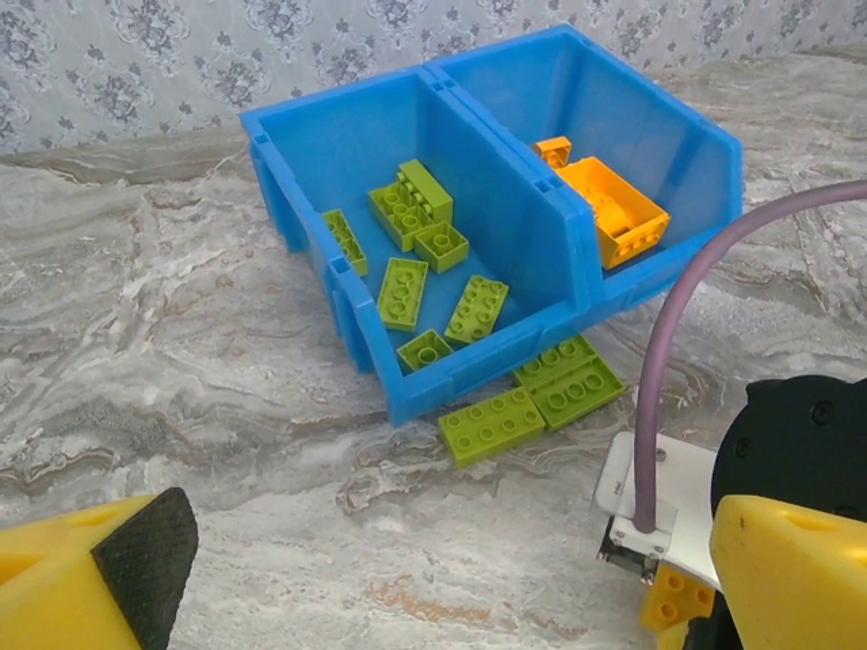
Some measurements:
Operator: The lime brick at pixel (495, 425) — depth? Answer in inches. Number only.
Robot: 13.7
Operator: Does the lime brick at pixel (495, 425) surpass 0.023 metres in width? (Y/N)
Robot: Y
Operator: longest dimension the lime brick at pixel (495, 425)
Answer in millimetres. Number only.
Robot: 64
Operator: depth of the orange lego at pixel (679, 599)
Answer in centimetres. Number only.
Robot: 28.5
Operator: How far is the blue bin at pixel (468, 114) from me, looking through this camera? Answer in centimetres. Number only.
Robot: 39.0
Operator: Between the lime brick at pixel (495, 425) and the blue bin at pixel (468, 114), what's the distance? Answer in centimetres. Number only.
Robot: 22.5
